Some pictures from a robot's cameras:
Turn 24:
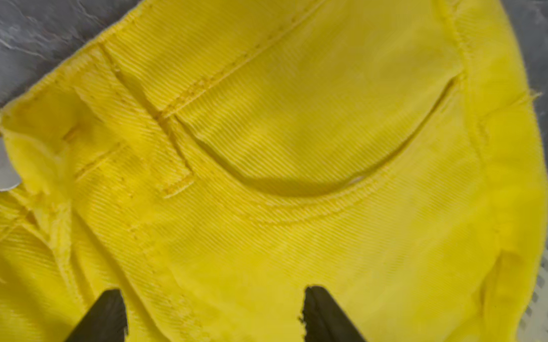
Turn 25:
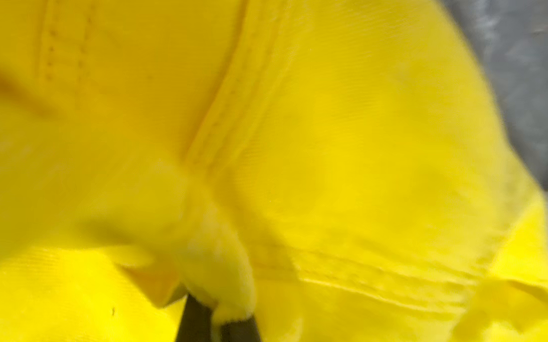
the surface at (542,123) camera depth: 7.9 inches.
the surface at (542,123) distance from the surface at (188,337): 8.1 inches.
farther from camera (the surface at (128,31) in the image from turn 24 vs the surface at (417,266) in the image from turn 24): The surface at (417,266) in the image from turn 24.
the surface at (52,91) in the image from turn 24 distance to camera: 3.7 inches.
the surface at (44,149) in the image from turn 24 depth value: 3.7 inches.
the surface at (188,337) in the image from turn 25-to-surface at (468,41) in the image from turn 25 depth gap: 3.2 inches.
